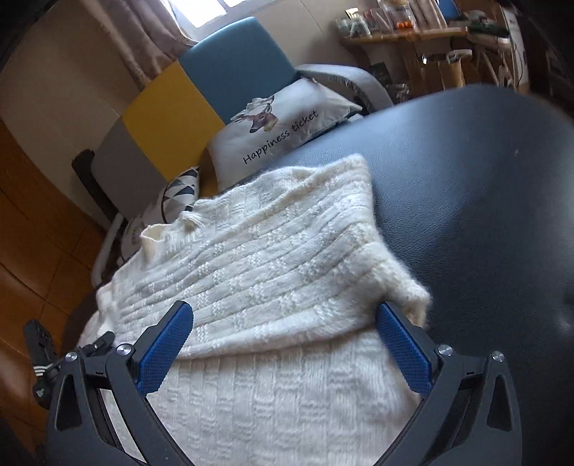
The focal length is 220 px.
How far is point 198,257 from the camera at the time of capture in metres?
0.217

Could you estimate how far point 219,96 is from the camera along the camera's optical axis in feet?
2.405

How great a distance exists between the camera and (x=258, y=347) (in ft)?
0.420

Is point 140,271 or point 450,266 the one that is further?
point 140,271

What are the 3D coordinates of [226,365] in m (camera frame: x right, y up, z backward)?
(-0.041, -0.092, -0.137)

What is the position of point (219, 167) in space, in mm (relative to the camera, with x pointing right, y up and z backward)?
(-218, 243, -703)

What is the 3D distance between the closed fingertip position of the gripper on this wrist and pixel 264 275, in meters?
0.035

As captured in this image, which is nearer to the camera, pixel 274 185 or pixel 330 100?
pixel 274 185

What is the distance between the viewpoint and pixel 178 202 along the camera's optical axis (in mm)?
715

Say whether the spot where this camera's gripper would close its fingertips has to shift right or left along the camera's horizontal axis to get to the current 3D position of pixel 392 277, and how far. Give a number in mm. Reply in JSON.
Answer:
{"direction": "right", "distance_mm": 55}

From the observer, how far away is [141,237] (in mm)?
293

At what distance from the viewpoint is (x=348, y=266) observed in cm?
12.1

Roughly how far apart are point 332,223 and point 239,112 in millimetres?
843

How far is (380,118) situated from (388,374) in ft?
0.915

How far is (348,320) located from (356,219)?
0.204 feet

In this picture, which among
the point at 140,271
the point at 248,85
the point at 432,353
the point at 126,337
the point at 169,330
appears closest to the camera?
the point at 432,353

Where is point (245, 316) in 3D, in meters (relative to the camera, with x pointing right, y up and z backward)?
(-0.026, -0.054, -0.148)

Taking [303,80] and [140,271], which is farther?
[303,80]

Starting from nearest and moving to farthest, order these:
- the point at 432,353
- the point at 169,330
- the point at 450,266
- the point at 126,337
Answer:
the point at 432,353 → the point at 169,330 → the point at 450,266 → the point at 126,337

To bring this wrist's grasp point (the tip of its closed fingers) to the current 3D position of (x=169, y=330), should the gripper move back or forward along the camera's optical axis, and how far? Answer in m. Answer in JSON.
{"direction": "back", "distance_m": 0.046}

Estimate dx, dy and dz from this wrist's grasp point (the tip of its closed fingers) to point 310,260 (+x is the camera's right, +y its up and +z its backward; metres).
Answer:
(0.017, 0.023, -0.015)

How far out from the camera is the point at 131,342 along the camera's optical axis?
19.7 cm

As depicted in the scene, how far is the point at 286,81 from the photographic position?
0.732 m

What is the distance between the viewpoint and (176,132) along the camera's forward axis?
791mm

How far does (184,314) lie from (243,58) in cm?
95.4

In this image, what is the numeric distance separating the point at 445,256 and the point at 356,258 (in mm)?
64

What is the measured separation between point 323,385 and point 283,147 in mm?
654
